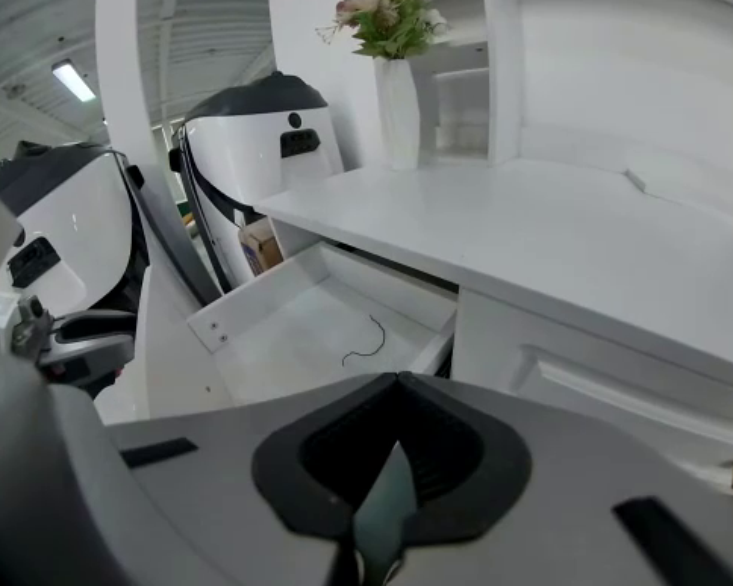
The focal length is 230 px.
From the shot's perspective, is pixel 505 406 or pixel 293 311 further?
pixel 293 311

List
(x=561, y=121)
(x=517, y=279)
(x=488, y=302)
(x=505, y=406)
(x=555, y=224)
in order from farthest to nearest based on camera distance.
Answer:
(x=561, y=121) > (x=555, y=224) > (x=488, y=302) > (x=517, y=279) > (x=505, y=406)

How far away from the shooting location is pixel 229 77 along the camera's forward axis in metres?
3.358

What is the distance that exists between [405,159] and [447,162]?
0.354 ft

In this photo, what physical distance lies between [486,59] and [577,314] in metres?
0.603

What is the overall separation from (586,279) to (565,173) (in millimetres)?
391

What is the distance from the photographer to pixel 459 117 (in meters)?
0.532

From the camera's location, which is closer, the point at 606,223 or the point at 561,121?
the point at 606,223

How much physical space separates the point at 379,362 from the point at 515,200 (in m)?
0.279

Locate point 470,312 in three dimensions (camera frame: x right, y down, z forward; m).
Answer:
(0.074, 0.015, 0.154)

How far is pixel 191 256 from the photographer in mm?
1171

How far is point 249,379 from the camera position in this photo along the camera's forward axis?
34.7 cm

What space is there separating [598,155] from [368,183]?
1.881 ft

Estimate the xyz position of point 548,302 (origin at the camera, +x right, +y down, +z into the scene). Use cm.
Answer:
(9.9, 0.7, 10.3)

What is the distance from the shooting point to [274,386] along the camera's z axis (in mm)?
331

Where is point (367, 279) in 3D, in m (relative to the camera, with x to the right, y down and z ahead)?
(0.001, -0.024, 0.408)

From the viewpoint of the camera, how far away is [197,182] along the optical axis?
682mm

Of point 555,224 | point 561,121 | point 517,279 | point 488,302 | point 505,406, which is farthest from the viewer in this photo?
point 561,121

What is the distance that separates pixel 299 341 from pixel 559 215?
1.326 feet

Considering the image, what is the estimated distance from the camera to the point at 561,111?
33.6 cm

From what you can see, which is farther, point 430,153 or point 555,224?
point 430,153

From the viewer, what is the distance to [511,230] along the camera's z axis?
160 mm

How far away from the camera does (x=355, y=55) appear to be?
629mm
